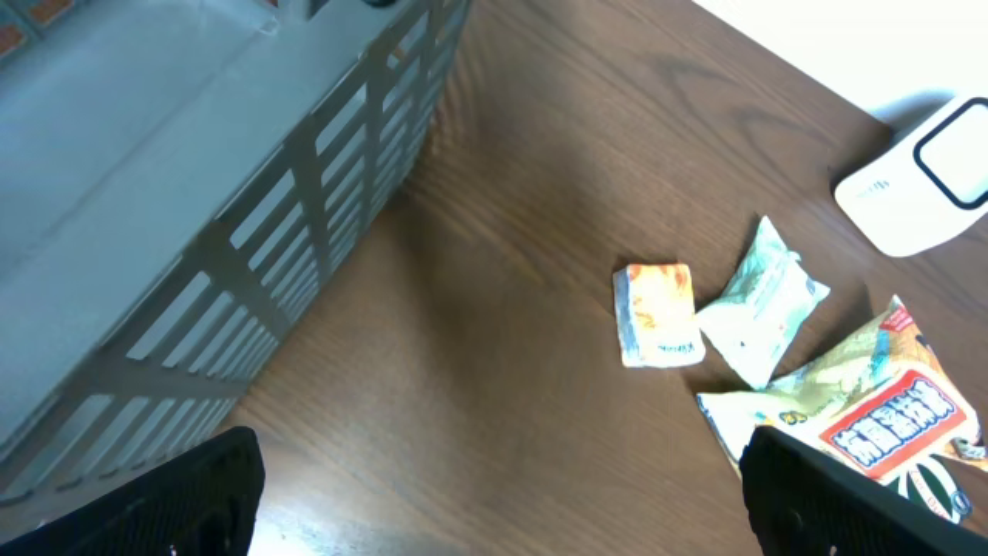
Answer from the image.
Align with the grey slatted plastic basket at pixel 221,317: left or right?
left
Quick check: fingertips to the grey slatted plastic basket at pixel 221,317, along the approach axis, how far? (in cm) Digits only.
6.3
